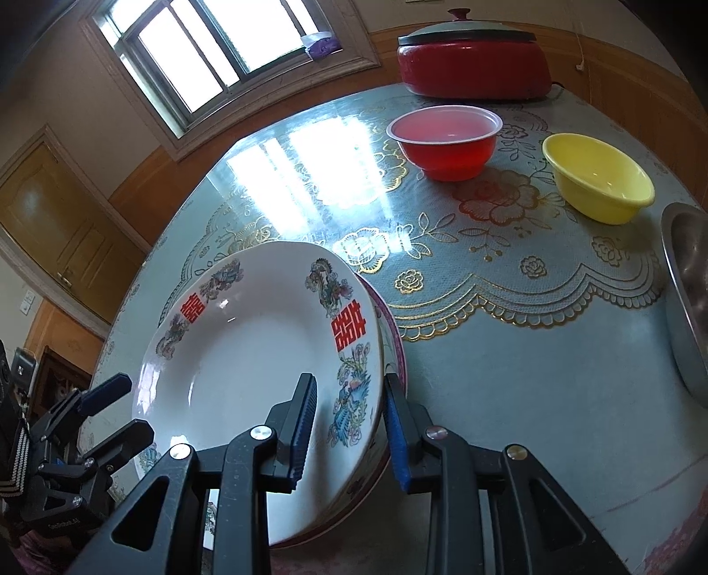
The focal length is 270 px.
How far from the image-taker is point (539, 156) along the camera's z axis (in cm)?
21.8

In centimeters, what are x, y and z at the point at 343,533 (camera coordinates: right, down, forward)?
(-0.3, 12.9, 11.7)

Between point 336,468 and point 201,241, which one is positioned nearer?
point 336,468

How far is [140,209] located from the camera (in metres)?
1.74

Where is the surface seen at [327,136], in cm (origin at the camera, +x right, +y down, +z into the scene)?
(-3.9, -31.8, 43.1)

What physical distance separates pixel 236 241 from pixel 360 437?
0.31 m

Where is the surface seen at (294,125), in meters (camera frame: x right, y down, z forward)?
(-0.137, -0.466, 0.570)

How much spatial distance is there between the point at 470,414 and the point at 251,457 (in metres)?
0.12

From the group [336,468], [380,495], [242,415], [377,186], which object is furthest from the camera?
[377,186]

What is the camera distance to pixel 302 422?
0.09 meters

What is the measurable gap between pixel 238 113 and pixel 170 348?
153.8cm

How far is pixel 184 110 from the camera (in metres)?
1.19

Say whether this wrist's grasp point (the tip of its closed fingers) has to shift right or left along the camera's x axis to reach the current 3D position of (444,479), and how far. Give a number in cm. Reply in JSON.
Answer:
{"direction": "right", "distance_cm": 2.4}

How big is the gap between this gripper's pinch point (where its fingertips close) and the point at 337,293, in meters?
0.05

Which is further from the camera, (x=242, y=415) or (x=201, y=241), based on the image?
(x=201, y=241)

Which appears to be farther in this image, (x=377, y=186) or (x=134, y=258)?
(x=134, y=258)

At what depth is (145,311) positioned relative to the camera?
33.9 cm

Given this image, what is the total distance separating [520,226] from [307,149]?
1.284 ft

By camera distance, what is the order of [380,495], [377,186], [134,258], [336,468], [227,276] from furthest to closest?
[134,258] > [377,186] > [227,276] > [380,495] > [336,468]

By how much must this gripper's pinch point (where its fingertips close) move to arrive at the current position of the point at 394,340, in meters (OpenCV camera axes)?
(0.023, -0.020, 0.009)

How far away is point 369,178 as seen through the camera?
0.960ft

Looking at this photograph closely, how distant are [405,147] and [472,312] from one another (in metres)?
0.16

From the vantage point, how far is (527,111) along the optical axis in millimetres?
285

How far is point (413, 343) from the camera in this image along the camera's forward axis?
0.552ft

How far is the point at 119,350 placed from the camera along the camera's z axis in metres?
0.32

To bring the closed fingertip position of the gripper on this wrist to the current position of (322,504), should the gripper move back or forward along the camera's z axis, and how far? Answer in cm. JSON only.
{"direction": "back", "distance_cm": 4.4}

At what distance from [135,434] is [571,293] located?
29.1 cm
